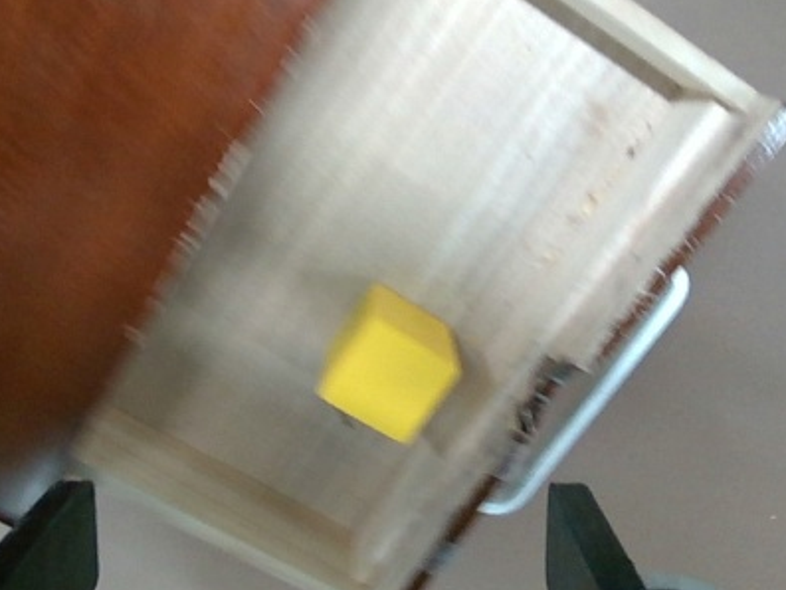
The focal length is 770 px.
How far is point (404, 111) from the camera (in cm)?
37.7
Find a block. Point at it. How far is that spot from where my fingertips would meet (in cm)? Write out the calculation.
Where the fingertips would meet: at (324, 508), depth ≈ 16.4 cm
Block: at (391, 373), depth ≈ 35.9 cm
Ahead = object depth − fingertip depth = 35.9 − 16.4 = 19.5 cm
Right of the fingertips ≈ 1.9 cm
Down from the fingertips ≈ 1.0 cm
Straight-line distance = √(ahead² + right² + down²) = √(19.5² + 1.9² + 1.0²) = 19.6 cm
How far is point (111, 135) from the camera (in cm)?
29.1
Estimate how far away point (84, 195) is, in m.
0.30
